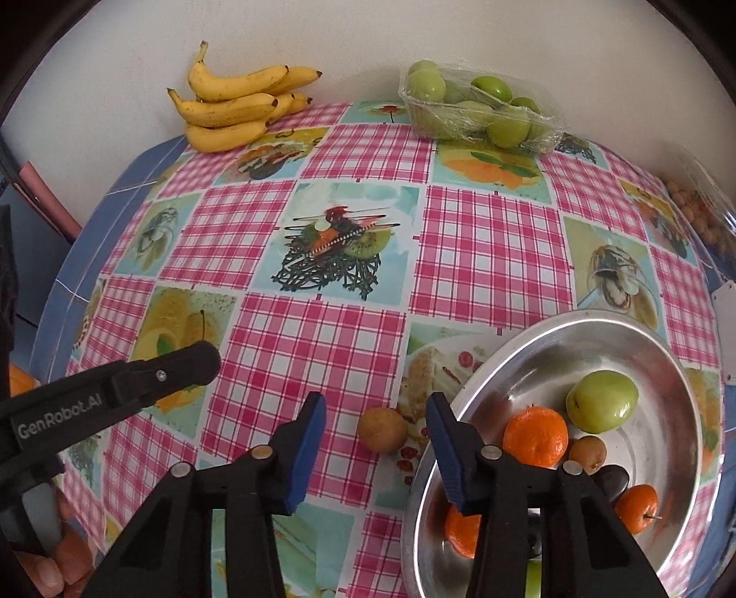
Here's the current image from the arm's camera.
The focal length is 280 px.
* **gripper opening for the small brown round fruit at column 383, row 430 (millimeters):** 27
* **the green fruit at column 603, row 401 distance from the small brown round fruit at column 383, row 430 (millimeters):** 125
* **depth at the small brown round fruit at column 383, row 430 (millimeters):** 135
